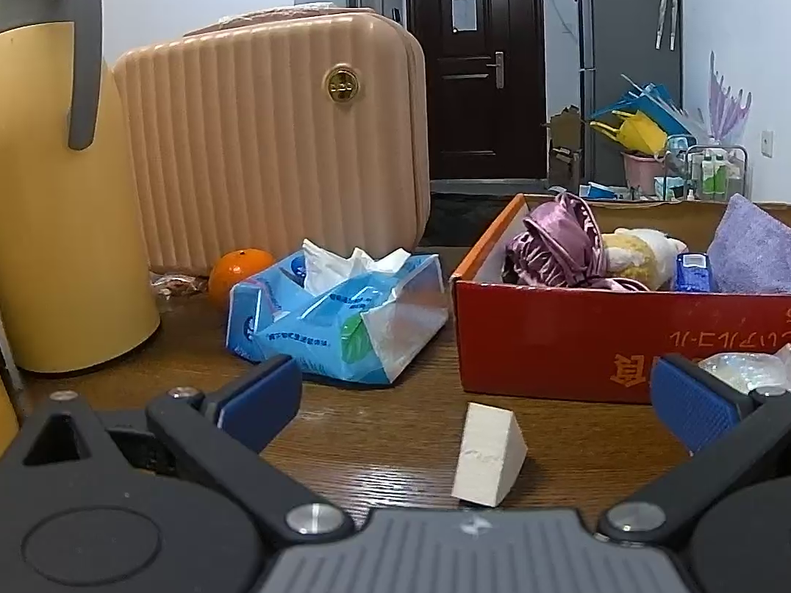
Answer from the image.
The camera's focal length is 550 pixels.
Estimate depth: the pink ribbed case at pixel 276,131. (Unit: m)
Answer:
0.431 metres
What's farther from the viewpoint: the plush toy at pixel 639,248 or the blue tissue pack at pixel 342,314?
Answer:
The plush toy
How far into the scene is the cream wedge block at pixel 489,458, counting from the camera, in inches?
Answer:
8.5 inches
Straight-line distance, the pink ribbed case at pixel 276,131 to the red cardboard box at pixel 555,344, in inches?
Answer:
11.4 inches
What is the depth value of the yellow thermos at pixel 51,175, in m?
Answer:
0.279 metres
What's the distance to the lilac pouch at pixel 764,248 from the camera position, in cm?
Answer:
33.8 centimetres
